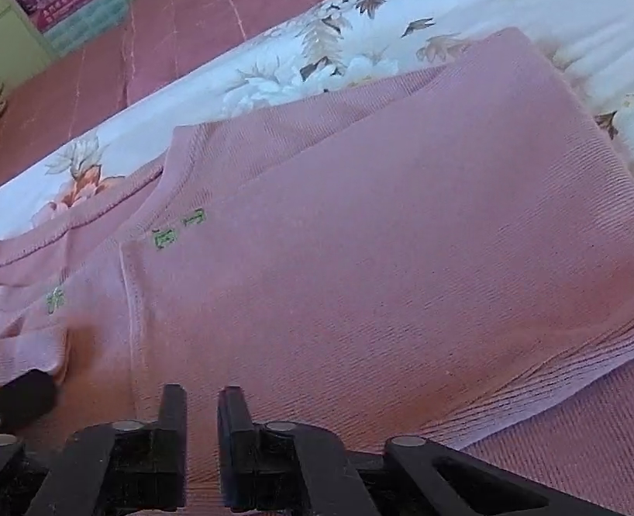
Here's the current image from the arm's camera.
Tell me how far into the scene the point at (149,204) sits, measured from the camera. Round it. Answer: That's 31 cm.
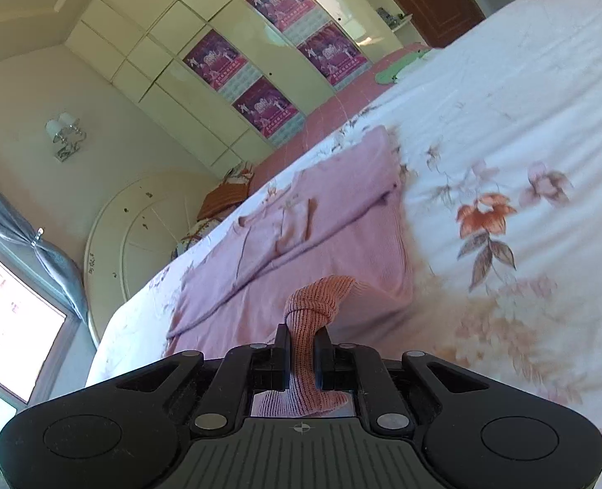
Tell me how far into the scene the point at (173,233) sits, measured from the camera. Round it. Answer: That's 186 cm.
